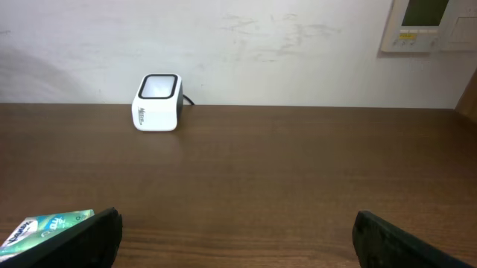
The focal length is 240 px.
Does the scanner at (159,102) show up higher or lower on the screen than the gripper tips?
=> higher
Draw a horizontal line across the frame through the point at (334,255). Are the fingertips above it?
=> yes
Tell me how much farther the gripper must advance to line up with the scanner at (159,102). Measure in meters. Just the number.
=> 0.389
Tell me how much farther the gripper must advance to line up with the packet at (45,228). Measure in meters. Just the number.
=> 0.118
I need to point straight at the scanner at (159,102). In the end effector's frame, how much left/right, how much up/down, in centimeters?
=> left by 15.6 and down by 7.2
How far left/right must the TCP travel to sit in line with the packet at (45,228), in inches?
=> left by 8.1
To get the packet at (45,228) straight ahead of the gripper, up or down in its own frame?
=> down
